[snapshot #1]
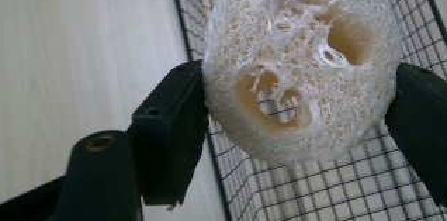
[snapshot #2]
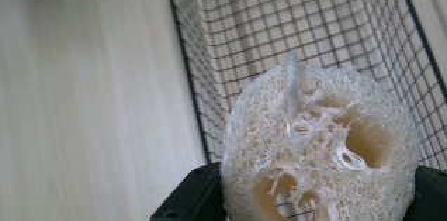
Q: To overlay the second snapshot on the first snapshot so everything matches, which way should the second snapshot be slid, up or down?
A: up
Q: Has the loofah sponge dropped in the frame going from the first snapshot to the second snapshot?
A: yes
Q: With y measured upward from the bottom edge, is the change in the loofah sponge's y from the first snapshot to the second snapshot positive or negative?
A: negative
